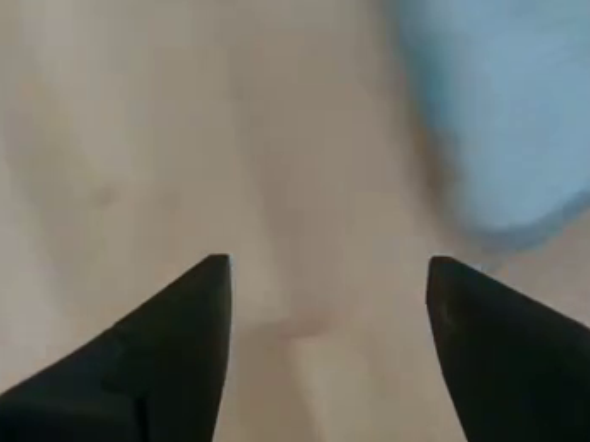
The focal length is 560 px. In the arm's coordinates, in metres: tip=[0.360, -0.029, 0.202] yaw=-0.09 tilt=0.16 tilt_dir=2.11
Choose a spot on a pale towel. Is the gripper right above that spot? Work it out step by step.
Pale towel: at (514, 53)
Going straight down, the gripper lands at: (347, 136)
Offset right in the picture ≈ 0.066 m
Offset up in the picture ≈ 0.044 m
Picture right, in the arm's axes = (cos(yaw), sin(yaw)) = (cos(-0.09), sin(-0.09)) = (0.996, -0.090)
Picture up, in the arm's axes = (-sin(yaw), cos(yaw)) = (0.090, 0.996)
Move = offset right × picture right + offset up × picture up = 0.066 × (0.996, -0.090) + 0.044 × (0.090, 0.996) = (0.070, 0.038) m
Goal = tip + move = (0.360, -0.029) + (0.070, 0.038) = (0.430, 0.009) m
Length of the move = √(0.070² + 0.038²) = 0.080 m
Lined up (within 0.02 m)? 0.080 ≥ 0.02, so no
